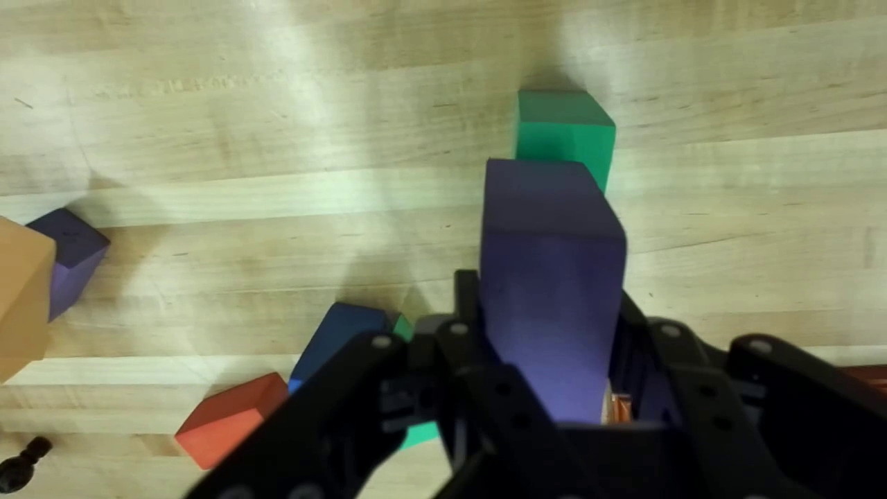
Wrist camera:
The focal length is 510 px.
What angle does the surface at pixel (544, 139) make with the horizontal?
6 degrees

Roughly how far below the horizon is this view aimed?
63 degrees

